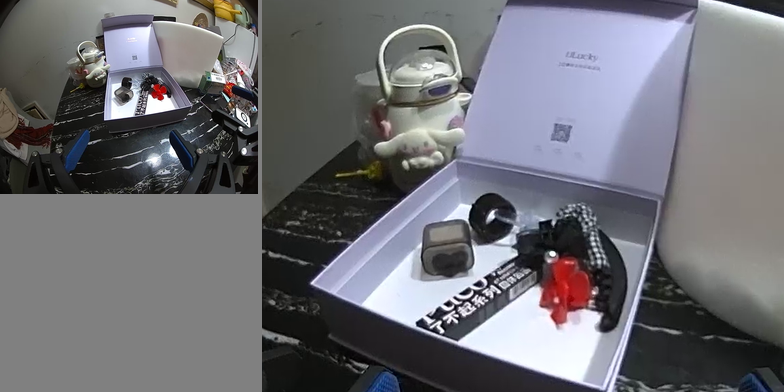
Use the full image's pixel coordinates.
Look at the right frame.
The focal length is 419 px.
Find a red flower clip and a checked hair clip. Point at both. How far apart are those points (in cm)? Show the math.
Red flower clip: pixel (564, 292), depth ≈ 32.6 cm
Checked hair clip: pixel (580, 226), depth ≈ 37.2 cm
Gap across the image ≈ 5.6 cm
Depth gap = 37.2 - 32.6 = 4.6 cm
Straight-line distance = sqrt(gap across the image^2 + depth gap^2) = sqrt(5.6^2 + 4.6^2) = 7.2 cm
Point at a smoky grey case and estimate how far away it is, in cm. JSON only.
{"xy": [446, 249], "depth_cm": 34.5}
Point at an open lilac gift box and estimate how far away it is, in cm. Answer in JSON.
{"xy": [469, 388], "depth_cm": 26.1}
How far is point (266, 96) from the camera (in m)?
0.701
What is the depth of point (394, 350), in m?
0.267
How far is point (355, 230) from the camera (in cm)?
41.7
